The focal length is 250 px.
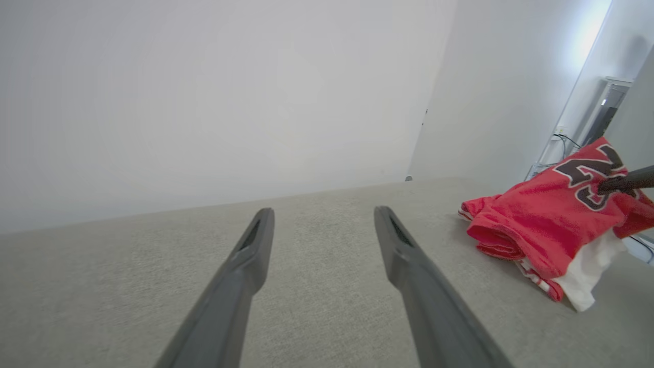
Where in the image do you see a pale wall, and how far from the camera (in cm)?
(204, 92), 42.7 cm

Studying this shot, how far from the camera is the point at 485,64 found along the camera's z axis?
0.782 metres

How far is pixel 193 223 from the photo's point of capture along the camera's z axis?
31.2cm

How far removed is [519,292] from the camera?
263mm

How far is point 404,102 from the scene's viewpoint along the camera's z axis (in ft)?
2.170

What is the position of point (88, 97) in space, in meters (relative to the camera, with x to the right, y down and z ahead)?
(-0.350, -0.114, 0.356)

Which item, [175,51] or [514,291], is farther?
[175,51]

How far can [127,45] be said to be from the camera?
35.1 centimetres

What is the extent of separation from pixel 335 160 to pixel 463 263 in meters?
0.388

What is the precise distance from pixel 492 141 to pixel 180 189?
109.7 centimetres

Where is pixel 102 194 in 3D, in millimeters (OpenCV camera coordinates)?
(-383, 34, 419)

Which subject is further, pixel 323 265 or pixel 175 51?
pixel 175 51

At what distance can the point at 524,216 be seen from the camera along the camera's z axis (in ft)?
1.002

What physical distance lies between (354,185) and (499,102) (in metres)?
0.661

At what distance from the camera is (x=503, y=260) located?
30.8 cm

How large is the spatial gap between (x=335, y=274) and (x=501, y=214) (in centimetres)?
23.0

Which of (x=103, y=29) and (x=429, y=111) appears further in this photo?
(x=429, y=111)

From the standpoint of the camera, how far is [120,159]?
41.0cm
